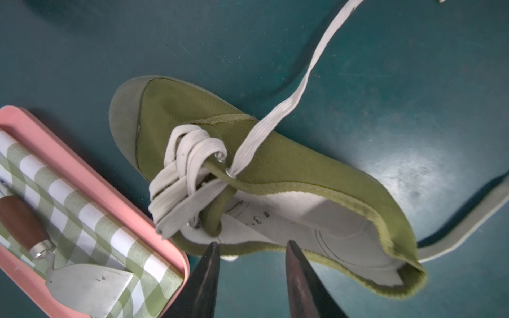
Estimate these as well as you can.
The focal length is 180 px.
Q1. If the end effector should aim straight at the wooden-handled trowel located at (82, 283), what in-plane move is needed? Reply in plain English.
A1. The move is 0.203 metres to the left and 0.137 metres down.

Q2. how far sideways is the pink tray located at (55, 149) from the tool tip
Reply in plain English.
A2. Roughly 0.238 metres to the left.

Q3. you're the gripper. is the checked cloth located at (82, 220) less than 0.4 metres from your fingertips? (Y/N)
A3. Y

Q4. How far ahead of the fingertips, in the direction they point, is the pink tray located at (55, 149)? Reply in plain English.
A4. The pink tray located at (55, 149): 0.131 metres.

Q5. How far does the hand have to reach forward to get level with the wooden-handled trowel located at (82, 283)? Reply in plain English.
A5. Close to 0.062 metres.

